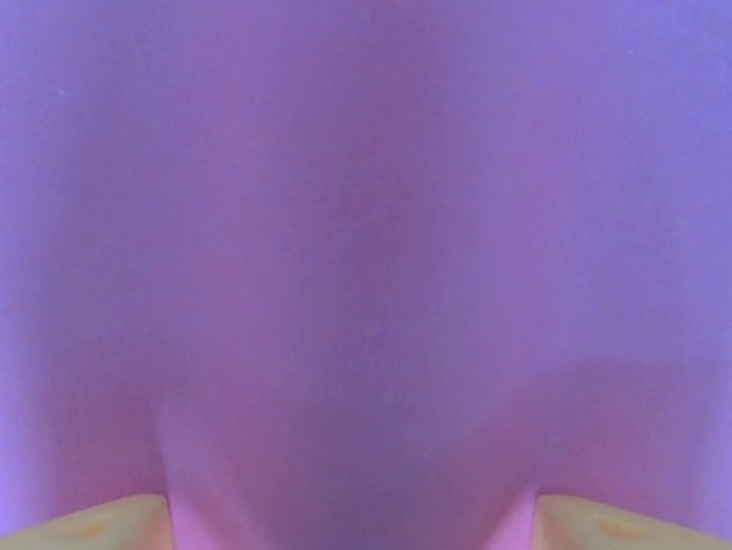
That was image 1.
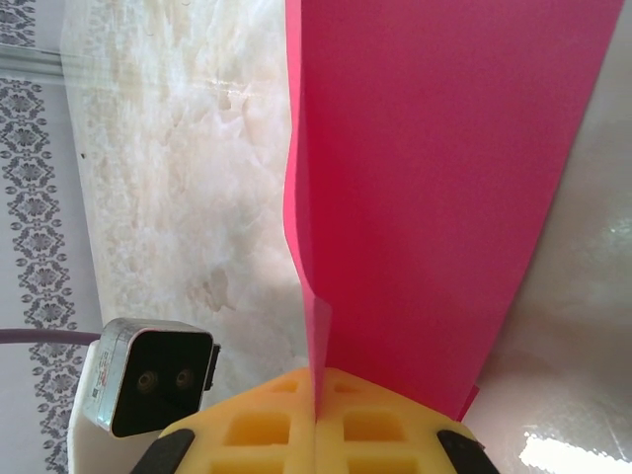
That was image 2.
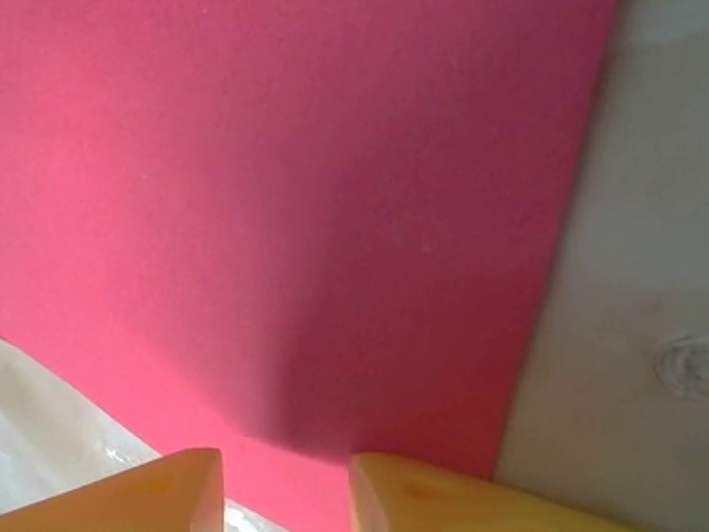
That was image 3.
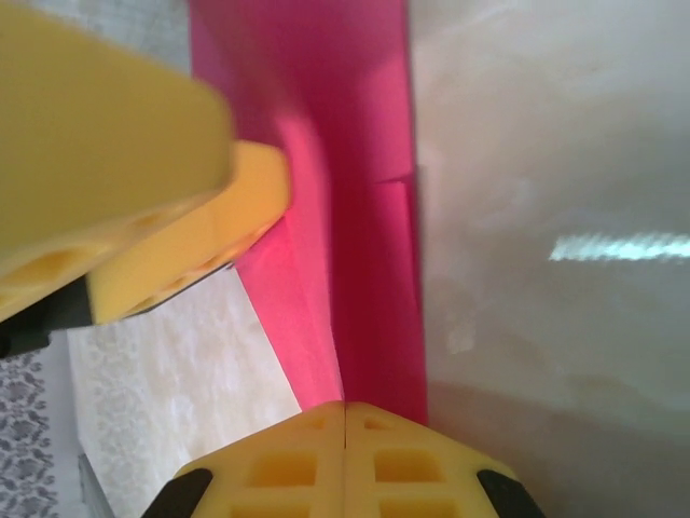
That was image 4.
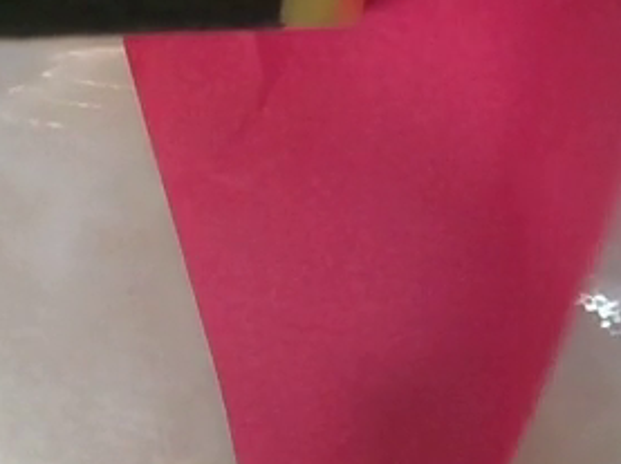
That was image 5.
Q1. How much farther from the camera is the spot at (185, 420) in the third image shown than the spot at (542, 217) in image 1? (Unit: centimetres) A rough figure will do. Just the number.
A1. 3

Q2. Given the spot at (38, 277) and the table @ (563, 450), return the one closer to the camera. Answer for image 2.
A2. table @ (563, 450)

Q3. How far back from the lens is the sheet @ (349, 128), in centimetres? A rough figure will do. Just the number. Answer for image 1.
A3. 8

